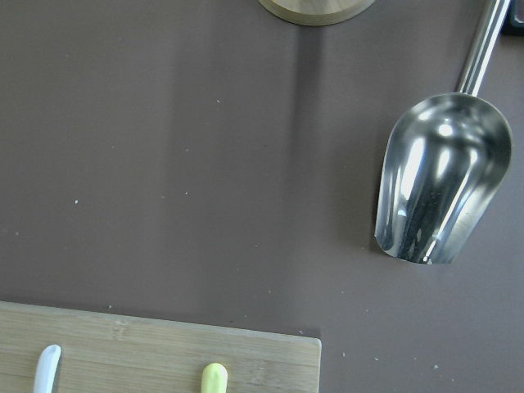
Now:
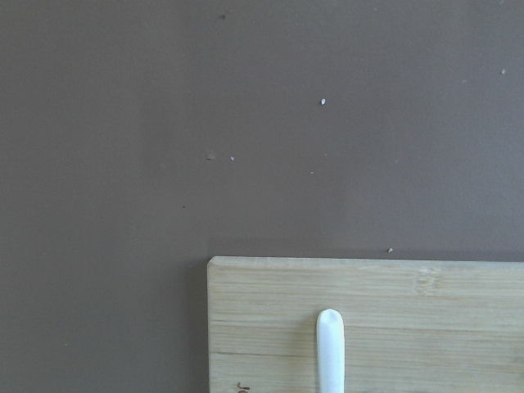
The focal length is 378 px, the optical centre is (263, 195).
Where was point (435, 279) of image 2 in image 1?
[124, 329]
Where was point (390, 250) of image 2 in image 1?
[109, 306]
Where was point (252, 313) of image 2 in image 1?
[6, 343]
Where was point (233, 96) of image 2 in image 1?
[22, 193]
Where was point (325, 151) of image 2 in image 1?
[74, 234]
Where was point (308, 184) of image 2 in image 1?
[61, 256]
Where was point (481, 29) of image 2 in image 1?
[174, 165]
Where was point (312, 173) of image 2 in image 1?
[65, 248]
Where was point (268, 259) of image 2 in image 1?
[27, 305]
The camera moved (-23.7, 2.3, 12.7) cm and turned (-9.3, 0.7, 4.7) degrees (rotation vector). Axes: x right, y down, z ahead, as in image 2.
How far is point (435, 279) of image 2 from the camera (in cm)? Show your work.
Match in image 1: (124, 329)
Lens distortion: small
Without the rotation = (124, 329) rotated by (9.3, -0.7, -4.7) degrees = (134, 274)
Parallax in x = 134 - 435 = -301 px
Pixels from centre = 134 - 263 = -129 px
Depth = (focal length × move right - pixels from centre × move ahead) / parallax = (378 × (-23.7) - (-129) × 12.7) / (-301) = (-8958.6 - (-1638.3)) / (-301) = -7320.3 / (-301) = 24.3 cm
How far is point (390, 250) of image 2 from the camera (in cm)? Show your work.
Match in image 1: (109, 306)
Lens distortion: small
Without the rotation = (109, 306) rotated by (9.3, -0.7, -4.7) degrees = (116, 254)
Parallax in x = 116 - 390 = -274 px
Pixels from centre = 116 - 263 = -147 px
Depth = (focal length × move right - pixels from centre × move ahead) / parallax = (378 × (-23.7) - (-147) × 12.7) / (-274) = (-8958.6 - (-1866.9)) / (-274) = -7091.7 / (-274) = 25.9 cm
